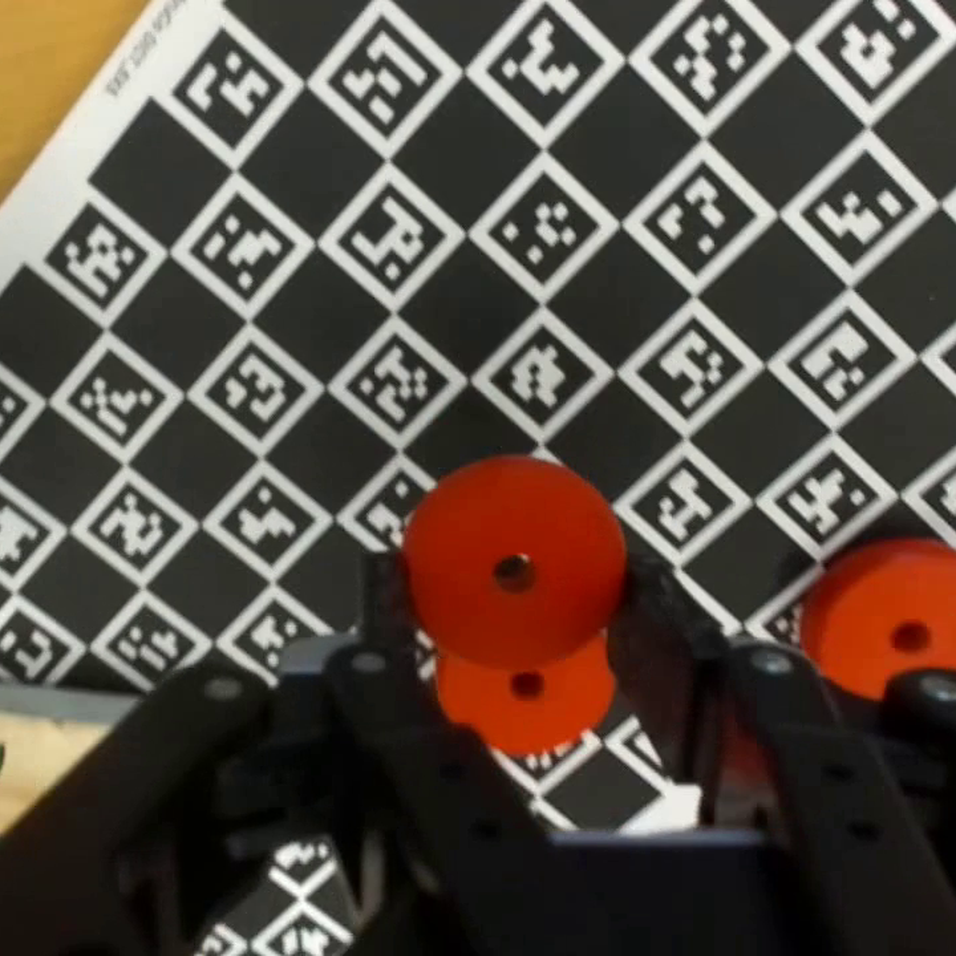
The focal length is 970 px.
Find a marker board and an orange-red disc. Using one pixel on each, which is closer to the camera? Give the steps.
Marker board: at (466, 311), depth ≈ 18.7 cm
Orange-red disc: at (506, 523), depth ≈ 16.2 cm
Comparison: 16.2 < 18.7
Closer to the camera: orange-red disc
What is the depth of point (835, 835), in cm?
8.7
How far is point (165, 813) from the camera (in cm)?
9.7
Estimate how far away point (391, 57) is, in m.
0.173
